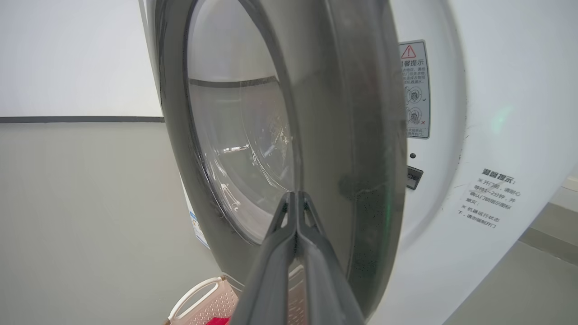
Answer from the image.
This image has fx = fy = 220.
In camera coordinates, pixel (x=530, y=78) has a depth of 5 in.
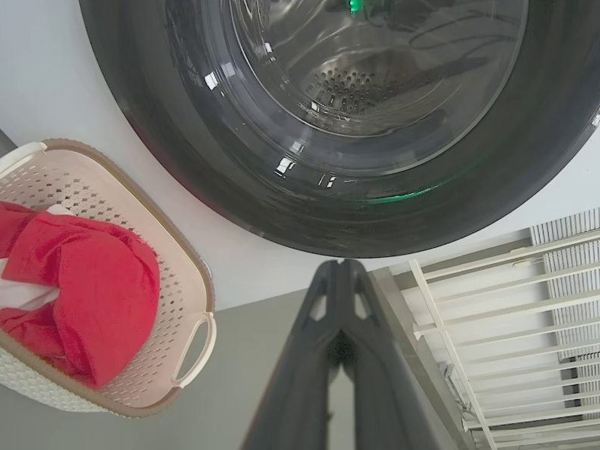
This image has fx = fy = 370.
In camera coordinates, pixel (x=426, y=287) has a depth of 72 in.
